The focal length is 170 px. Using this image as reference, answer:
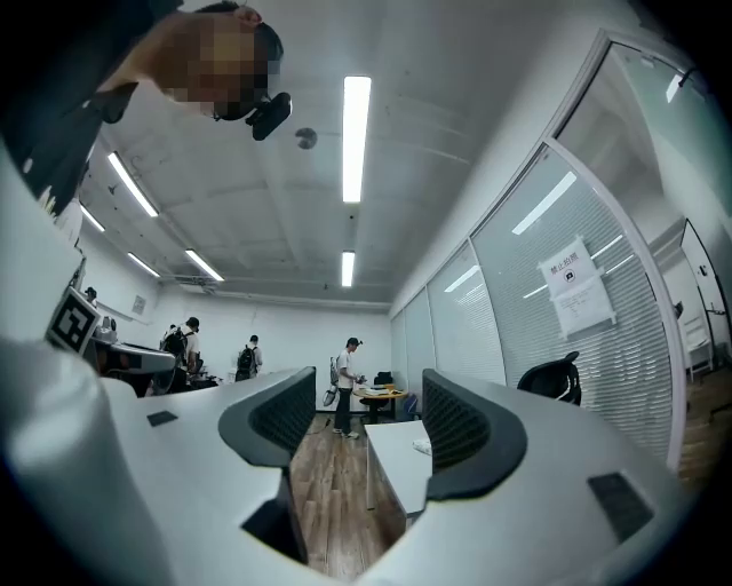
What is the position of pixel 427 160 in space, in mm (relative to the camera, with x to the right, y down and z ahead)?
(831, -1698, 1977)

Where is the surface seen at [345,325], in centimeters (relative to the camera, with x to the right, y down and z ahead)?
(-51.4, 102.3, 448.7)

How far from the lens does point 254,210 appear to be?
2791mm

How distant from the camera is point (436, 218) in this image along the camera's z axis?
2282 mm

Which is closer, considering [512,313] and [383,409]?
[512,313]

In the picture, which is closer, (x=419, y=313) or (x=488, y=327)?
(x=488, y=327)

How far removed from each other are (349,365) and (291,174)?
322.8 cm

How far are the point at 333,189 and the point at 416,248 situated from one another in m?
1.724

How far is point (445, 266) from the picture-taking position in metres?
2.047

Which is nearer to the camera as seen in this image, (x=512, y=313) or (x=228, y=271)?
(x=512, y=313)

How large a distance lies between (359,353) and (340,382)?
5.113ft

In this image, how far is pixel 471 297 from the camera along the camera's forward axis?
1.539 meters

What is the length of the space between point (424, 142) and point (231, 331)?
5.787 meters

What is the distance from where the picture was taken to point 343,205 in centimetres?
282.7

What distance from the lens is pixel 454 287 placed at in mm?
1838

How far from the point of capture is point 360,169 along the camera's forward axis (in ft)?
4.778

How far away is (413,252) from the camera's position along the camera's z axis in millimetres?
3120
